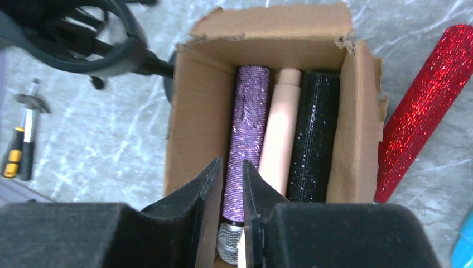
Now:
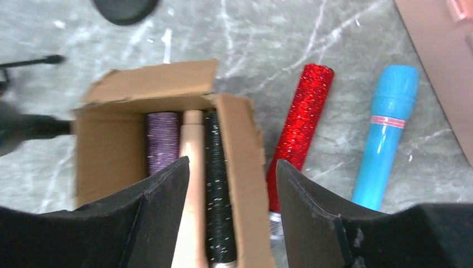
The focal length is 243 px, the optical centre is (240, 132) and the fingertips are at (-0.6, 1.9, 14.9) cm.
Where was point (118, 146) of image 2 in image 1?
[209, 95]
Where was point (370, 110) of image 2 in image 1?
out of view
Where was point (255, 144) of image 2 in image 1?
[377, 114]
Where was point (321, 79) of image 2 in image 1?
[468, 45]
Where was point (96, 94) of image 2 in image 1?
[203, 29]
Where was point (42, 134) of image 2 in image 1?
[142, 69]
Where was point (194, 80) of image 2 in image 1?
[327, 21]
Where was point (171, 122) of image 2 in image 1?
[263, 80]
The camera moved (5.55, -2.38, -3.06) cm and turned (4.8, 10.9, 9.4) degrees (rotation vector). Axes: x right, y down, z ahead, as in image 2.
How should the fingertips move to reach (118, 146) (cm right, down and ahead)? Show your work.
In image 1: (209, 95)
Lens distortion: small
Corrected for the turn = (209, 95) rotated by (-4.8, -10.9, -9.4) degrees = (157, 124)
Disparity in x = 157 - 118 = 39 px
Pixels from centre = 157 - 240 = -83 px
Depth = (focal length * move right - pixels from centre * move ahead) / disparity = (243 * 5.55 - (-83) * (-3.06)) / 39 = (1348.65 - 253.98) / 39 = 1094.67 / 39 = 28.1 cm
Right of the camera = (x - centre x) * depth / focal length = (118 - 240) * 28.1 / 243 = -14.1 cm
Down from the camera = (y - centre y) * depth / focal length = (146 - 132) * 28.1 / 243 = 1.6 cm
From the fingertips = (right, down, depth) - fingertips = (-14.1, 1.6, 28.1) - (-0.6, 1.9, 14.9) = (-13.5, -0.3, 13.2) cm
Between the fingers? no
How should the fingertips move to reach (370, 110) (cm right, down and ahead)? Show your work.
In image 1: out of view, so can't triangulate
Depth: about 31.3 cm
Right of the camera = (x - centre x) * depth / focal length = (370 - 240) * 31.3 / 243 = 16.7 cm
Down from the camera = (y - centre y) * depth / focal length = (110 - 132) * 31.3 / 243 = -2.8 cm
From the fingertips = (right, down, depth) - fingertips = (16.7, -2.8, 31.3) - (-0.6, 1.9, 14.9) = (17.3, -4.7, 16.4) cm
Between the fingers? no
